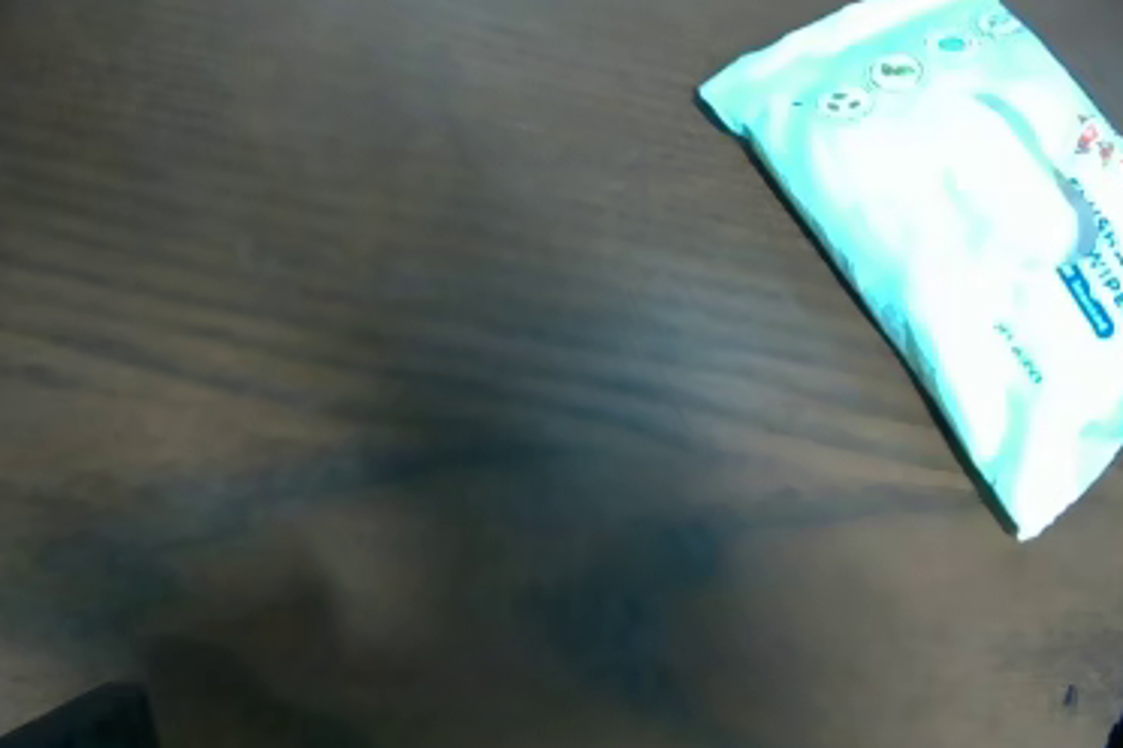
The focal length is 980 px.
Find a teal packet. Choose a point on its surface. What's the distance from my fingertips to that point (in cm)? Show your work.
Where the fingertips would meet: pixel (616, 744), depth ≈ 9.5 cm
Teal packet: pixel (1052, 291), depth ≈ 20.4 cm
Forward = object depth - fingertip depth = 20.4 - 9.5 = 10.9 cm
Right of the fingertips ≈ 9.0 cm
Down from the fingertips ≈ -5.6 cm
Straight-line distance = sqrt(forward^2 + right^2 + down^2) = sqrt(10.9^2 + 9.0^2 + (-5.6)^2) = 15.2 cm
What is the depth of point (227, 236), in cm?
20.2
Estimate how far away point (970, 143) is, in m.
0.22
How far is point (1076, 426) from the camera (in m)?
0.20
